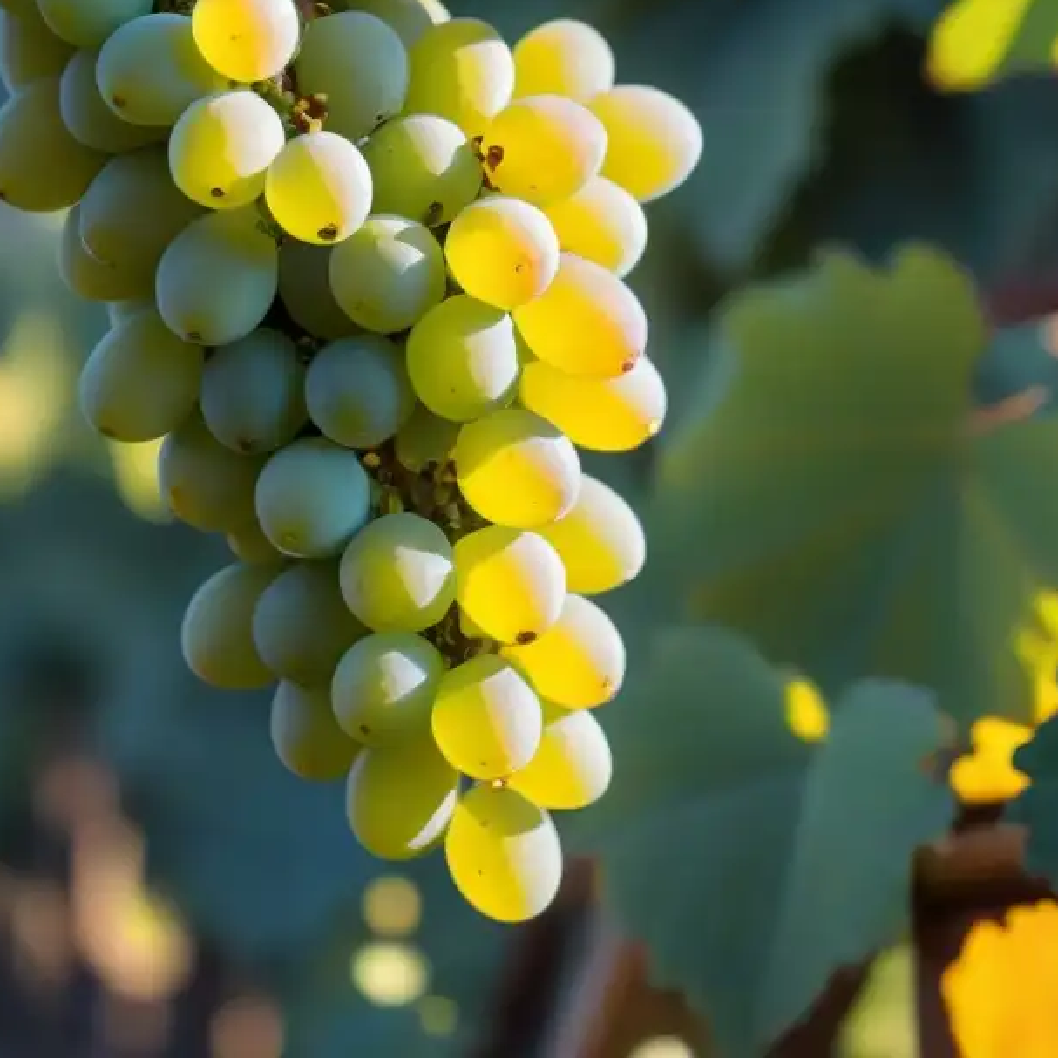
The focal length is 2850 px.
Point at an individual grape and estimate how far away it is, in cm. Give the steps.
Position in the image: (584, 321)
Endpoints: (534, 300), (644, 347)
Span in the image = √((644 − 534)² + (347 − 300)²) = 120 px
Physical span ≈ 1.7 cm
Distance = focal length × physical span ÷ span in the image = 2850 × 1.7 ÷ 120 = 40.4 cm
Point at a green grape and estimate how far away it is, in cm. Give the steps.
Position in the image: (516, 467)
Endpoints: (461, 436), (576, 502)
Span in the image = √((576 − 461)² + (502 − 436)²) = 133 px
Physical span ≈ 1.9 cm
Distance = focal length × physical span ÷ span in the image = 2850 × 1.9 ÷ 133 = 40.7 cm
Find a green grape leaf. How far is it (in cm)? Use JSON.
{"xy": [882, 488], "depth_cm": 65.3}
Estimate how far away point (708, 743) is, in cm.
55.8
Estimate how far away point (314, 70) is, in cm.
41.0
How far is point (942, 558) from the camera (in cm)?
63.0
